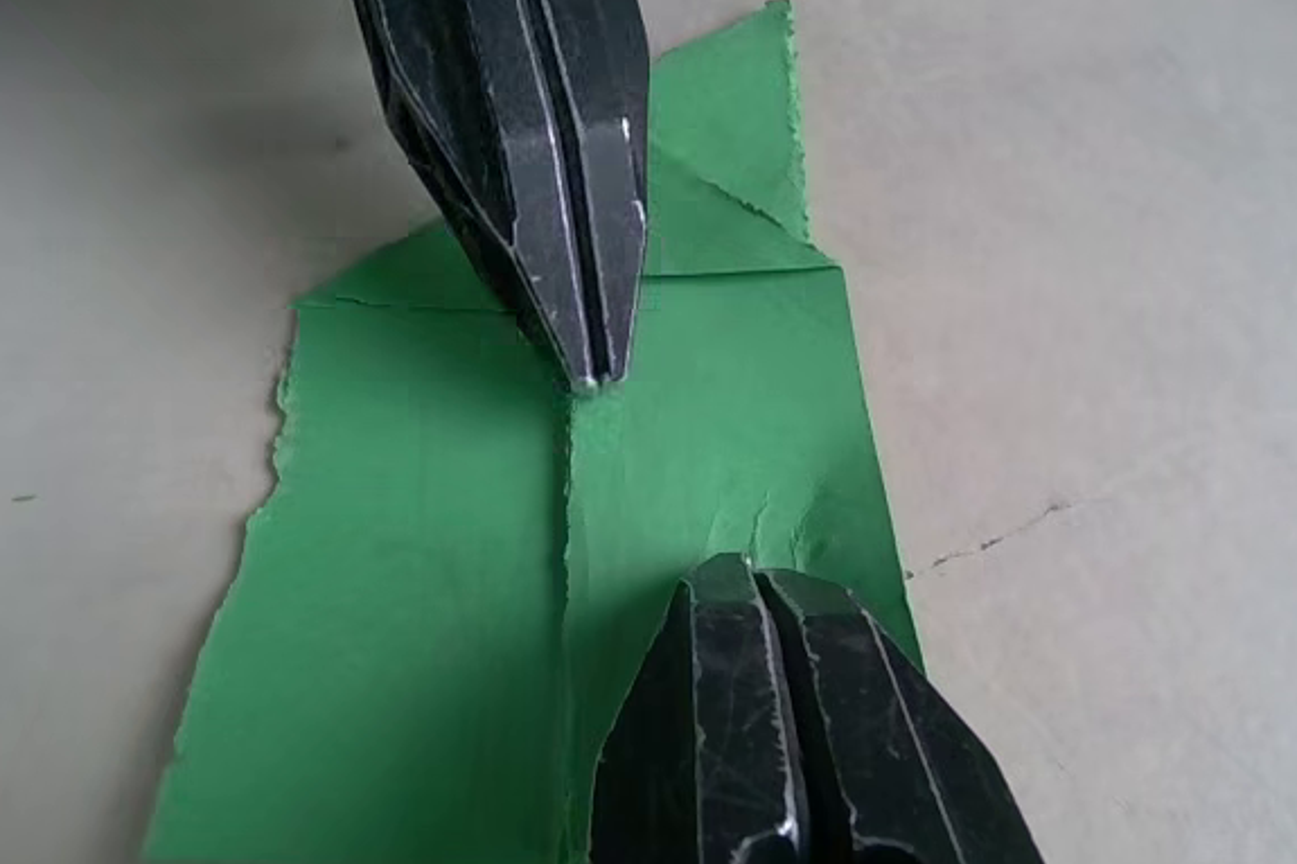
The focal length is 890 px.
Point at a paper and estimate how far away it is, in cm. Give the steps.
Position in the image: (474, 540)
Edges: (176, 747), (847, 319)
Span in the image = √((847 − 176)² + (747 − 319)²) = 796 px
Actual span ≈ 9.6 cm
Depth = focal length × actual span / span in the image = 890 × 9.6 / 796 = 10.7 cm
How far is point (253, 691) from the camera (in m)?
0.095
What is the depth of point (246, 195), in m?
0.131
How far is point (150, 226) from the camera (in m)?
0.127
